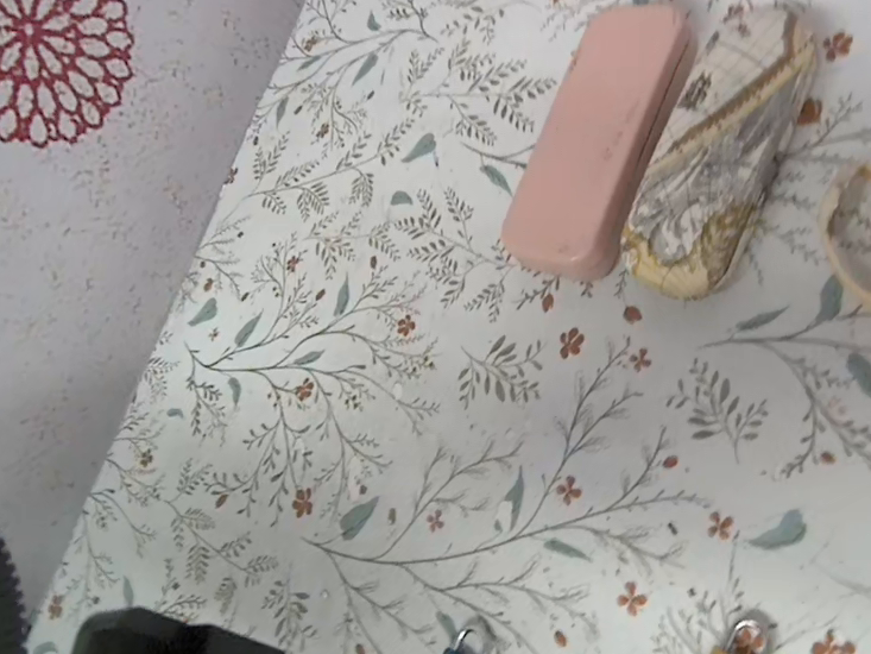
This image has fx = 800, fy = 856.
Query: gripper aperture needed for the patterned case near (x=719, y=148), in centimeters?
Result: Around 6.1 cm, I'd say.
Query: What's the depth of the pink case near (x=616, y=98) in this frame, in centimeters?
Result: The camera is 47.0 cm from the pink case near (x=616, y=98).
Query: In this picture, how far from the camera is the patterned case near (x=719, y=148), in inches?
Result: 16.3 in, roughly.
